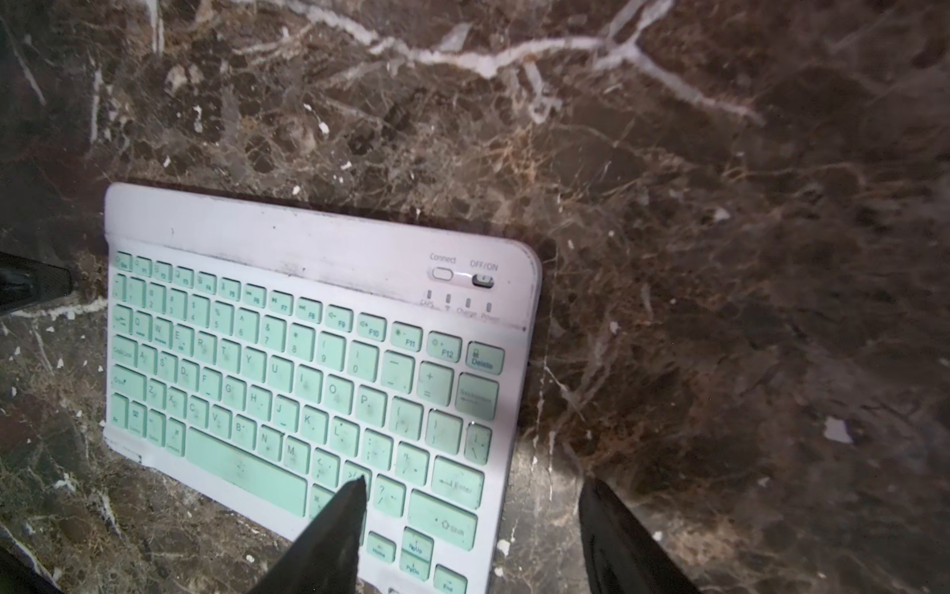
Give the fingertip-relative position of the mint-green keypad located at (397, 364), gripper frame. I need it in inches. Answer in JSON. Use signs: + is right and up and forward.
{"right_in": -1.2, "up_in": 0.3, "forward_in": 1.9}
